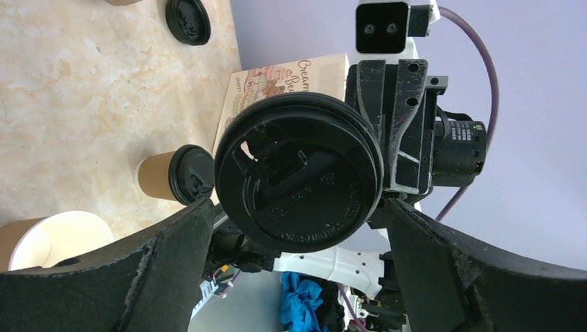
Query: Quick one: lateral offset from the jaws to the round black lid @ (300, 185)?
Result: 0.1 cm right or so.
